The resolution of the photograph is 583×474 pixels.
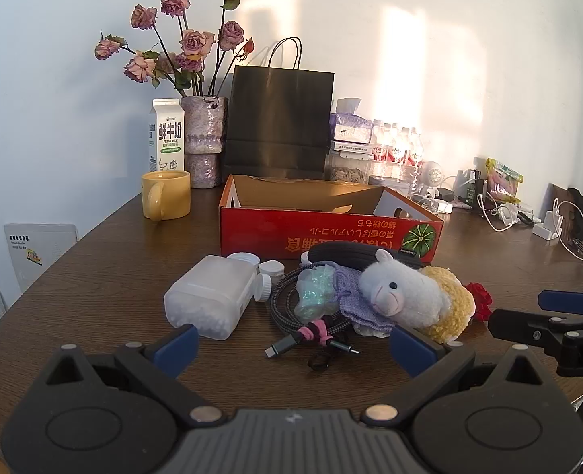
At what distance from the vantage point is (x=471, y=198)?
89.5 cm

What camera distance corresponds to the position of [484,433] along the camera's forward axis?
42 millimetres

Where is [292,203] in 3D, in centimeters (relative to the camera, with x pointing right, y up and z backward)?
(0.1, 6.9, -61.1)

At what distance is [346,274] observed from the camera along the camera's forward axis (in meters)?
0.272

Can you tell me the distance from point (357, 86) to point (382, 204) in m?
0.413

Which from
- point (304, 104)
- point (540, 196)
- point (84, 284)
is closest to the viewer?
point (84, 284)

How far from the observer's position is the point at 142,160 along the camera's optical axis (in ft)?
2.660

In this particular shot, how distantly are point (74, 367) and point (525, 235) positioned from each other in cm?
100.2

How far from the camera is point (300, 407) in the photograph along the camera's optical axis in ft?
0.625

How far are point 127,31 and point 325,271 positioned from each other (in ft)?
3.051

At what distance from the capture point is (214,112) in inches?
26.87

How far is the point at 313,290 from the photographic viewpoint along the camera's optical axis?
0.269m

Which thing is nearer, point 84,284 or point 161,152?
point 84,284

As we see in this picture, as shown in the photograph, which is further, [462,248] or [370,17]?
[370,17]

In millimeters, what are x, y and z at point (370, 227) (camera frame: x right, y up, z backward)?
(108, 13, -402)

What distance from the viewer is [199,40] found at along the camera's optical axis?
0.522m

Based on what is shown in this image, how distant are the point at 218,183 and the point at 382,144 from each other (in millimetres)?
485
